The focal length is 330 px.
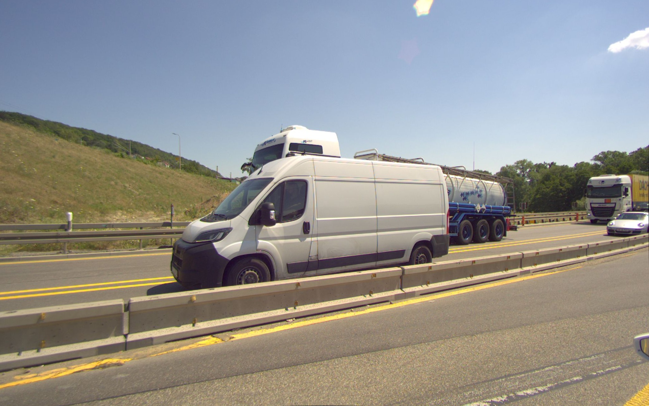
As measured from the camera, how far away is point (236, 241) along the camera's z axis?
5.36 metres

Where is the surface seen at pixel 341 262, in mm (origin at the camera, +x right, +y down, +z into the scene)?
(283, 1021, 6252)

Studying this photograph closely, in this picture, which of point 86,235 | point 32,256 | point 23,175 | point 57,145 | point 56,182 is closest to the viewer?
point 32,256

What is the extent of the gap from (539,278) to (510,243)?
7150 mm

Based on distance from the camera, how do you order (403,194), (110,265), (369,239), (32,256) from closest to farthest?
(369,239), (403,194), (110,265), (32,256)

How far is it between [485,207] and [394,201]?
385 inches

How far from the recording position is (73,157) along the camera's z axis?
98.2ft

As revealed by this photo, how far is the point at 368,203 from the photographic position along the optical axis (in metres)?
6.65

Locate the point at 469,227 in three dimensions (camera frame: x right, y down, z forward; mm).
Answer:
(6219, 924, 14496)

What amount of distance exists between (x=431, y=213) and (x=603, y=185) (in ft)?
102

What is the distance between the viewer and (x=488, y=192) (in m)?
15.7

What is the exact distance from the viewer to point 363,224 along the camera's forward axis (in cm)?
656

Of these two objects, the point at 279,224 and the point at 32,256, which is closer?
the point at 279,224

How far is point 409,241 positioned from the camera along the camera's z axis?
287 inches

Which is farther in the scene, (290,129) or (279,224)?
(290,129)

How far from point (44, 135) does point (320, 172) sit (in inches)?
1460

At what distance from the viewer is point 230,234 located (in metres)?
5.51

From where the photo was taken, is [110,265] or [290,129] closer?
[110,265]

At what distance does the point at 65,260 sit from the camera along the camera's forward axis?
28.2ft

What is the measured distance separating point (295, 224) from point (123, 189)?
3015 cm

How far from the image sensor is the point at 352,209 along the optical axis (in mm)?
6414

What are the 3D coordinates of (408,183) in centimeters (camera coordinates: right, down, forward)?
(180, -46, 733)

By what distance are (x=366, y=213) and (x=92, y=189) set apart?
24.9 metres
